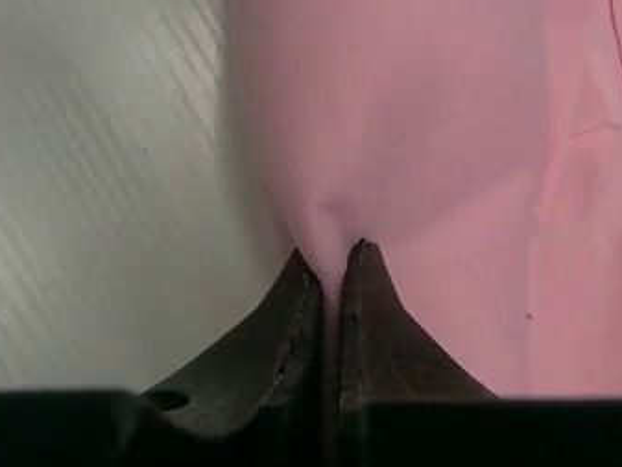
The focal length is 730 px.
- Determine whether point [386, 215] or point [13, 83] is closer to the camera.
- Point [386, 215].
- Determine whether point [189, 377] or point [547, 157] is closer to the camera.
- Point [189, 377].
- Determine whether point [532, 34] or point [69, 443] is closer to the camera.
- Point [69, 443].
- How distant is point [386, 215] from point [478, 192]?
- 1.3 in.
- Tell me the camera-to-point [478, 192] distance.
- 6.8 in.
